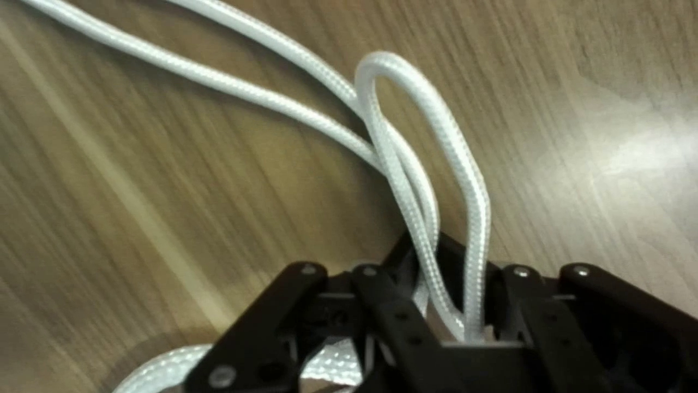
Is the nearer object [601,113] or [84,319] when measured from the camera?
[601,113]

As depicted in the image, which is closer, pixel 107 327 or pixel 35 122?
pixel 35 122

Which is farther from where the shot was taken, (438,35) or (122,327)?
(122,327)

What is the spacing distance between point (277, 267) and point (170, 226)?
47 mm

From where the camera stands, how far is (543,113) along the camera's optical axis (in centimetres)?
15.2

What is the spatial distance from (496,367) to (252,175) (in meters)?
0.11

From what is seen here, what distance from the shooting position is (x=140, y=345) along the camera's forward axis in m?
0.18

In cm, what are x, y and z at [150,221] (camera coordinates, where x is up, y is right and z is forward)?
(-0.9, -8.2, 16.3)

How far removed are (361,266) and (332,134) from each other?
0.170 feet

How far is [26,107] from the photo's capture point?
149mm

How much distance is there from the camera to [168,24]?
0.14 metres

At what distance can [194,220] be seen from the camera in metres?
0.16

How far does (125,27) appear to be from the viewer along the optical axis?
0.14 m

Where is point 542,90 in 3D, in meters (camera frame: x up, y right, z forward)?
(0.041, 0.072, 0.150)

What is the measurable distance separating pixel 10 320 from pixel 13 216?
4.9 cm

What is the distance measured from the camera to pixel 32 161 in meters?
0.15

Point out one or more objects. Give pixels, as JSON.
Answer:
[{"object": "rope", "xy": [401, 180]}]

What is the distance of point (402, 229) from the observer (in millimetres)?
166
